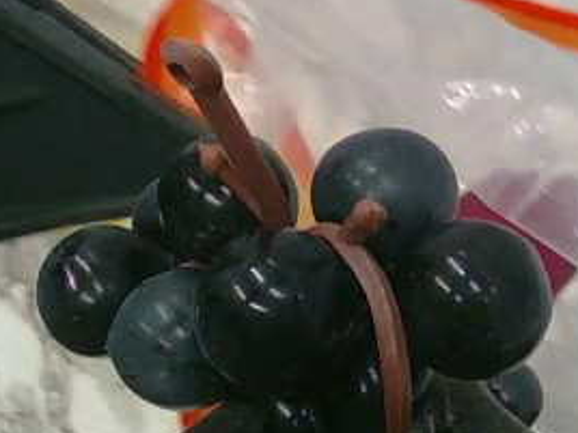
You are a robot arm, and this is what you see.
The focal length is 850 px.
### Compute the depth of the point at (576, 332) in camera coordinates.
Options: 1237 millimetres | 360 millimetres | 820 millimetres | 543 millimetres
360 millimetres

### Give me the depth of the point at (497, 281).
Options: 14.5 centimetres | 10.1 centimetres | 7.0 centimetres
10.1 centimetres

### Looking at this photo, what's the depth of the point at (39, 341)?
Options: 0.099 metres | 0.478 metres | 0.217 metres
0.478 metres

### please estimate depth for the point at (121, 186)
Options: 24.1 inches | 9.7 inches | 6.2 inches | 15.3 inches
6.2 inches

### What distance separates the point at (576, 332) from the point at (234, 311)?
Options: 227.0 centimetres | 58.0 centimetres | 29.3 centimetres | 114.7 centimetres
29.3 centimetres

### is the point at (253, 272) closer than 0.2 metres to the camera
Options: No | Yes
Yes

